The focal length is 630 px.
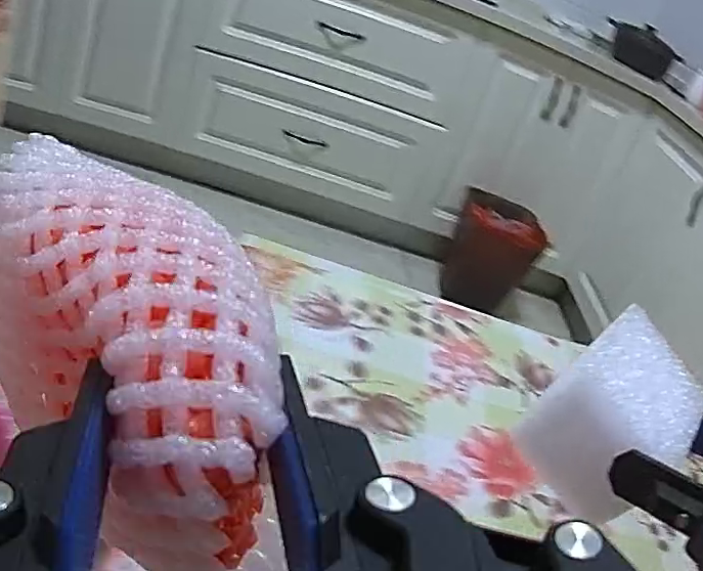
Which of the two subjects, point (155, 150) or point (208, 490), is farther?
point (155, 150)

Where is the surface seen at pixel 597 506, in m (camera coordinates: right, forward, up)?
(0.104, 0.234, -0.089)

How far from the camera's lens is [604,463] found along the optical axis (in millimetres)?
226

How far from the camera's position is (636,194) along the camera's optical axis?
5.682 feet

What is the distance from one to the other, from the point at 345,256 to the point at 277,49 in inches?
24.35

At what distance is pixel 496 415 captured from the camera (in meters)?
0.523

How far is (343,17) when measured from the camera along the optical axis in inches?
61.98

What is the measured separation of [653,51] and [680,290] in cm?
77.3

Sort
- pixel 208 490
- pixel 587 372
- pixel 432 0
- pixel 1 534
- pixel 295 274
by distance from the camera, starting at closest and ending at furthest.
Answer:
pixel 1 534
pixel 208 490
pixel 587 372
pixel 295 274
pixel 432 0

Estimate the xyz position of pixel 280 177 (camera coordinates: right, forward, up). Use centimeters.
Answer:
(-20.4, 182.2, 31.5)

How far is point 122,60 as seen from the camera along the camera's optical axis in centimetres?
161.0

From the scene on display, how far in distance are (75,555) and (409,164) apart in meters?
1.793

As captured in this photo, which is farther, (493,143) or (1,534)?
(493,143)

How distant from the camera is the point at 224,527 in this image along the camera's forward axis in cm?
10.8

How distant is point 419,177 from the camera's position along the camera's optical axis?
1.832m

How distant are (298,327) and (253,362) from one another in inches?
16.36

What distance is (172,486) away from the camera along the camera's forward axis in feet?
0.316

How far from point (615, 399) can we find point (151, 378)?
186mm

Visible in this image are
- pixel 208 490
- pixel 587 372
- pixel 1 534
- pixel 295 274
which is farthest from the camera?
pixel 295 274

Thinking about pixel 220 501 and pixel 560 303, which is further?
pixel 560 303

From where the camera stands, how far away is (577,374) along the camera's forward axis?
0.229 metres

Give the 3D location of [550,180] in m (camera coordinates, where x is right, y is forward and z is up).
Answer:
(0.615, 1.844, 0.299)

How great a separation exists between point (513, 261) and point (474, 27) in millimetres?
643
